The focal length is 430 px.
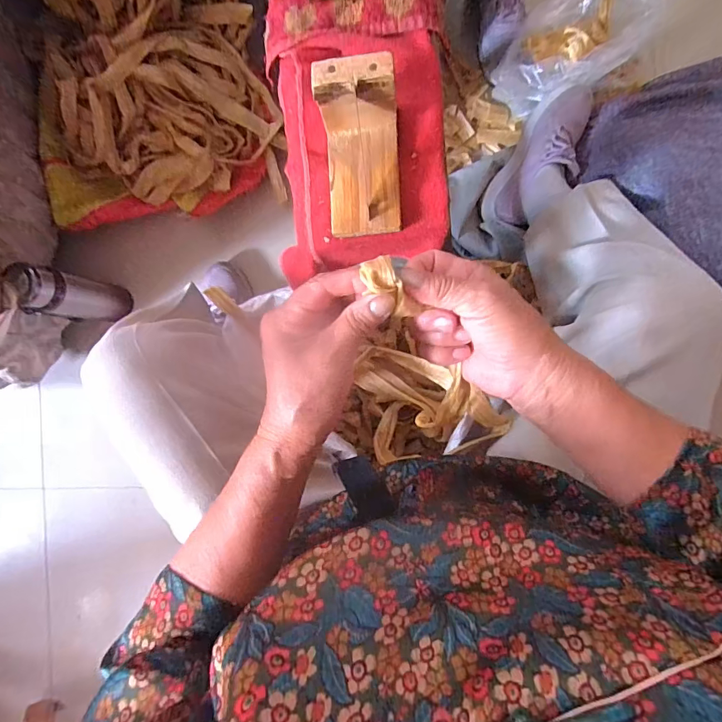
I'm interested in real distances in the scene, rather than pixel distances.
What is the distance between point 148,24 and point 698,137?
824 mm

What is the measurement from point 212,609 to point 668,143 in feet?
2.346

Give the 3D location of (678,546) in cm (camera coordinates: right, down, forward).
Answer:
(20.4, 11.9, 27.4)

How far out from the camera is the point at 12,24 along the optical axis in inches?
28.89

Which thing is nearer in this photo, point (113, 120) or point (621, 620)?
point (621, 620)

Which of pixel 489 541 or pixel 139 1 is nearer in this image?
pixel 489 541

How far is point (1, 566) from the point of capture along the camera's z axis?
0.901 meters

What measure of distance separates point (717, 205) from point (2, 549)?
137.0cm

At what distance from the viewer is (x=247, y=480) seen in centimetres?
28.1

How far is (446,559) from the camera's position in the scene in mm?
243

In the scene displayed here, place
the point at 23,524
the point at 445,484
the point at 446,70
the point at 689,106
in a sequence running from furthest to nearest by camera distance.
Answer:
the point at 23,524
the point at 446,70
the point at 689,106
the point at 445,484

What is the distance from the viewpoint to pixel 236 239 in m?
0.875

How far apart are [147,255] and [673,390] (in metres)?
0.888

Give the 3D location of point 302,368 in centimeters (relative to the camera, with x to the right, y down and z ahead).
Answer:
(-3.6, 0.5, 26.8)

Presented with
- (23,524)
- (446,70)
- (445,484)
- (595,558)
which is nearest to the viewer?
(595,558)

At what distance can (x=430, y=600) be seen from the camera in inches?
8.65

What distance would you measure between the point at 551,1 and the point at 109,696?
103.7 cm

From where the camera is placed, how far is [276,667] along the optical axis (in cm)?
18.4

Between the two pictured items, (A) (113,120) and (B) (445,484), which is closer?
(B) (445,484)

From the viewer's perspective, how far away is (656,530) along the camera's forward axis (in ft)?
0.920

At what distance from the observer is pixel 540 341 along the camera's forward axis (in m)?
0.270

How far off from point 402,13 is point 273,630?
1.543 feet

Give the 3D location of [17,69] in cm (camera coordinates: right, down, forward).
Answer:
(-58.8, -49.8, 74.6)
